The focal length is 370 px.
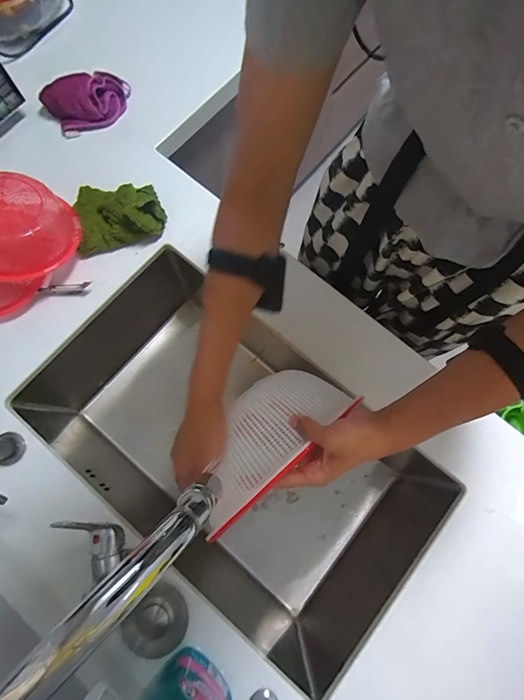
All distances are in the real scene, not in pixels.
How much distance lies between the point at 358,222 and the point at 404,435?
0.312 meters

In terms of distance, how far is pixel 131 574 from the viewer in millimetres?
208

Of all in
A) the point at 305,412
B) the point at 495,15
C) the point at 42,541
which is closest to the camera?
the point at 495,15

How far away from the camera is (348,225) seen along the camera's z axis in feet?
1.772

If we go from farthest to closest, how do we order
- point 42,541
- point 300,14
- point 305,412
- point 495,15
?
point 42,541, point 305,412, point 300,14, point 495,15

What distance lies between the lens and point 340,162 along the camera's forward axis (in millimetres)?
521

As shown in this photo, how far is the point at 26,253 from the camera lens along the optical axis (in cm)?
50.0

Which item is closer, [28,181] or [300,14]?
[300,14]

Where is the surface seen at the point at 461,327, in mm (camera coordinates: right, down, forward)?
(314, -36, 576)

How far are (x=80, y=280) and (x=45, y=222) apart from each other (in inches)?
3.76

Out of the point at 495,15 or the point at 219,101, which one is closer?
the point at 495,15

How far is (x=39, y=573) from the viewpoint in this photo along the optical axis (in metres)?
0.467

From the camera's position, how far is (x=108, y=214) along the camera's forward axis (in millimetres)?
561

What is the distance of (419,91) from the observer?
0.818 ft

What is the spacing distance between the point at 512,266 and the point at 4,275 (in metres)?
0.651

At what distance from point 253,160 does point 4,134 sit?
58.1 centimetres

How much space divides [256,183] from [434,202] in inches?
8.06

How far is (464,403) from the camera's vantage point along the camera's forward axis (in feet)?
1.144

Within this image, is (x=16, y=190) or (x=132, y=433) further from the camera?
(x=132, y=433)

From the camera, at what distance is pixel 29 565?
0.471 m

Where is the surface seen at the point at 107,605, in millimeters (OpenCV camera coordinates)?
(-83, 137, 197)

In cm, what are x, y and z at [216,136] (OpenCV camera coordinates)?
(-10.1, -47.2, 81.1)

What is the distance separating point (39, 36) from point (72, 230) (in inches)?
17.85
